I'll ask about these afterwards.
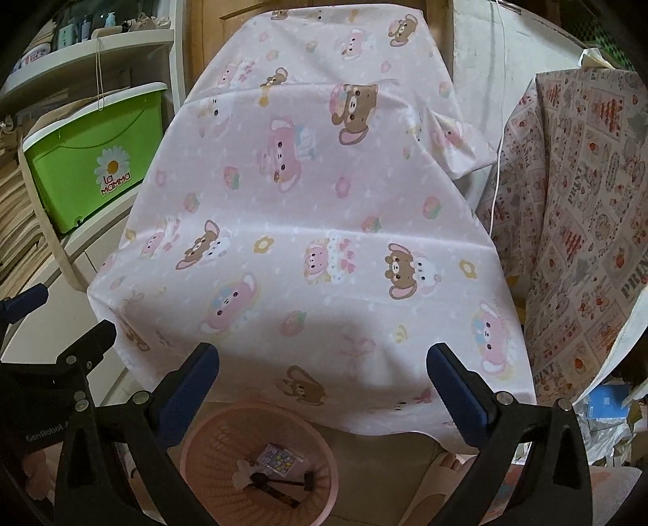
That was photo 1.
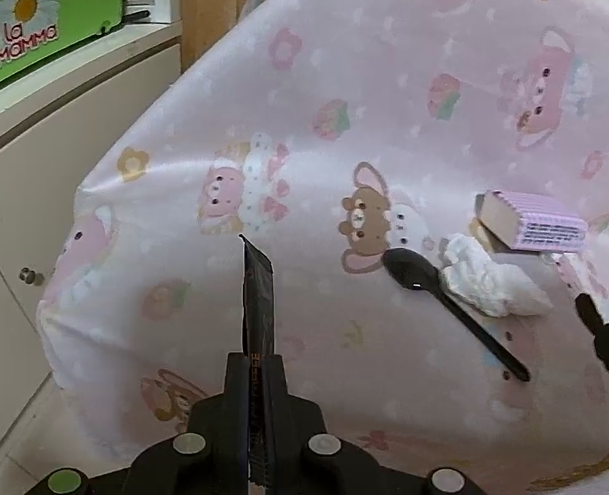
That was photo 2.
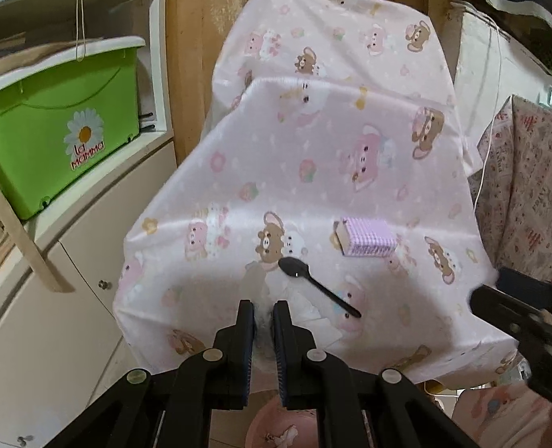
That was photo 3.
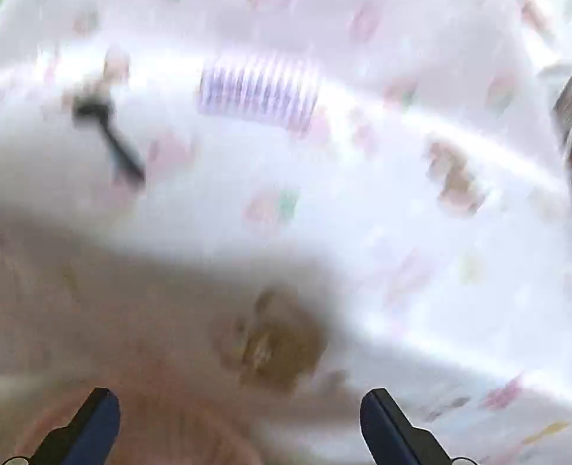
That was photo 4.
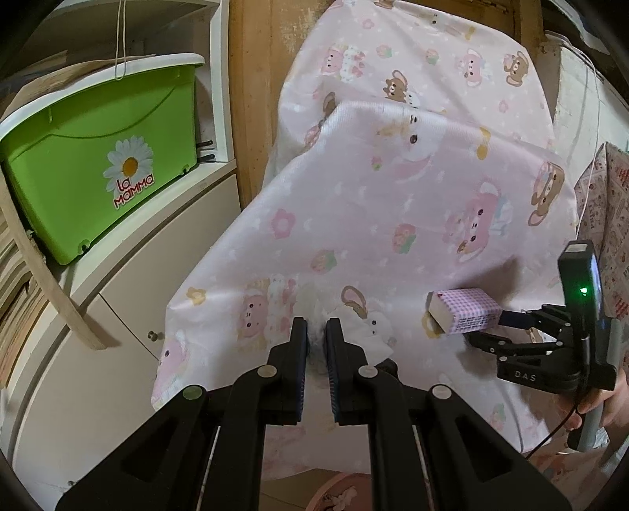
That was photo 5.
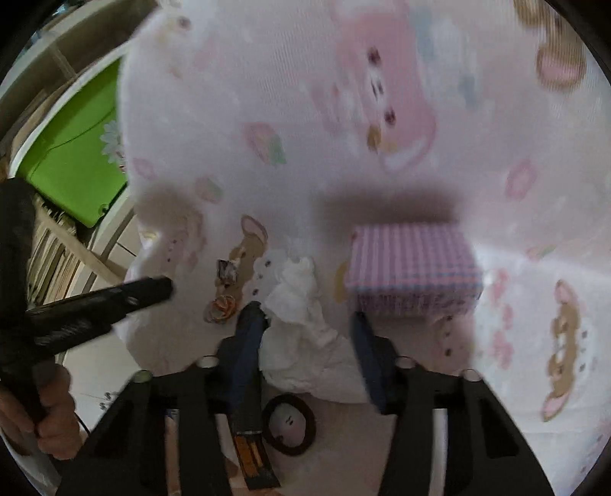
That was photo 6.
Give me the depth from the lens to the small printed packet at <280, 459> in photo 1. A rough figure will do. Estimated at 426 millimeters.
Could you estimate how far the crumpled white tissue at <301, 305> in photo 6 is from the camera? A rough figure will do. 137 millimeters, roughly.
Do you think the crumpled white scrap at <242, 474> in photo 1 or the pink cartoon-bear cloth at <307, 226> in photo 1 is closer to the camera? The pink cartoon-bear cloth, I think.
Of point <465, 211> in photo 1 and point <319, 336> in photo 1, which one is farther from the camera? Point <465, 211> in photo 1, I'd say.
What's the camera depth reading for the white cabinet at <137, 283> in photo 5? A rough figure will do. The camera is 346 millimeters from the white cabinet at <137, 283> in photo 5.
